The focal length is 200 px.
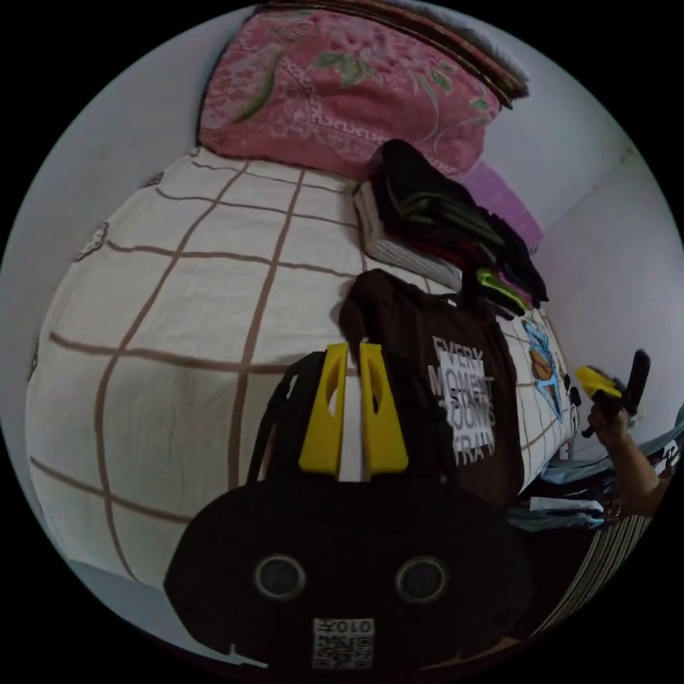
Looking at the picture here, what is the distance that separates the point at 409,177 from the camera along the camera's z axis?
34.5 cm

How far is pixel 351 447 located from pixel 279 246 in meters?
0.40

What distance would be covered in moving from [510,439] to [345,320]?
0.55 meters

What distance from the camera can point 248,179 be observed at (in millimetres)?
446

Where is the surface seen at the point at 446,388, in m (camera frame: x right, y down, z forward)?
(0.204, 0.079, 0.375)

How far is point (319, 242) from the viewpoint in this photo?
42.6 centimetres

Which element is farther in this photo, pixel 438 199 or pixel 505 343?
pixel 505 343

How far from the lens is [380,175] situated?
1.445ft

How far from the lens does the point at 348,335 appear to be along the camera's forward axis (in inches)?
13.38

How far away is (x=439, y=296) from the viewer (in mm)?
508

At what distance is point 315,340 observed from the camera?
31.5cm

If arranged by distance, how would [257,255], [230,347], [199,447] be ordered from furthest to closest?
[257,255]
[230,347]
[199,447]

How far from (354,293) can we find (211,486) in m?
0.38

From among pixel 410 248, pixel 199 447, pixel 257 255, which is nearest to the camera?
pixel 199 447

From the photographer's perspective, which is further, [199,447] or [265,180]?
[265,180]

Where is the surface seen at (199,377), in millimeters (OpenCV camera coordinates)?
(-193, 38, 225)

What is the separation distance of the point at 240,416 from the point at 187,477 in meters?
0.11

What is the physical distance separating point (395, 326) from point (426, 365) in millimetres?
99

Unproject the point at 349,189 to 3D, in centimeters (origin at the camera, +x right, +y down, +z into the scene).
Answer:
(1.4, -56.9, 58.1)

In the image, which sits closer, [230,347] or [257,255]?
[230,347]

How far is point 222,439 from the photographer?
209 mm

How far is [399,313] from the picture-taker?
1.333ft

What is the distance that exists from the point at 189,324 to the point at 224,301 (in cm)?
6.7
